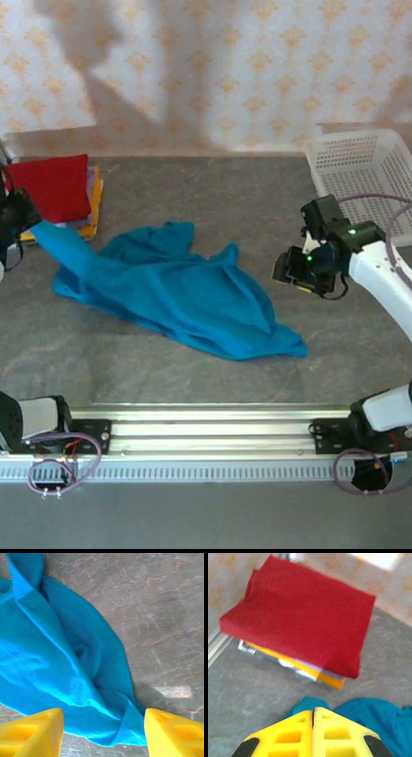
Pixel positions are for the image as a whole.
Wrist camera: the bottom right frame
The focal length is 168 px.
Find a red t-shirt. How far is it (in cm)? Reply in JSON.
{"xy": [302, 616], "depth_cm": 30.8}
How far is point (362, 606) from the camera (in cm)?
34.2
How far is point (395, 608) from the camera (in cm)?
49.6
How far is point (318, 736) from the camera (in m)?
0.063
